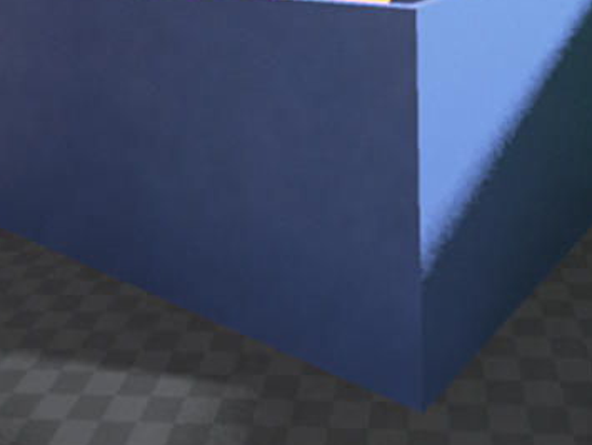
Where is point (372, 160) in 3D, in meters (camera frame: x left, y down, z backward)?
(-0.029, -0.023, -0.280)

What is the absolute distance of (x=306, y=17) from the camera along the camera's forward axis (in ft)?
0.897

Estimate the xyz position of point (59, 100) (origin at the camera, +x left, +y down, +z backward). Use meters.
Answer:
(0.128, -0.067, -0.408)

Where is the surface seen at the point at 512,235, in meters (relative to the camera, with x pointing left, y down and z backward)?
(-0.104, 0.007, -0.351)

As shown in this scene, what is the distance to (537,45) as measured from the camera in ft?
1.066

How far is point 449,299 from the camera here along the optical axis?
312mm

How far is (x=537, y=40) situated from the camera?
324mm

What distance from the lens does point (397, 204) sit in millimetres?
280

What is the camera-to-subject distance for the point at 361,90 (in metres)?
0.270

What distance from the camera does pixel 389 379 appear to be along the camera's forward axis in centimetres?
32.1

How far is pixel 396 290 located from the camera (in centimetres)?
29.8

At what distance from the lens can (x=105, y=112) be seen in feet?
1.258
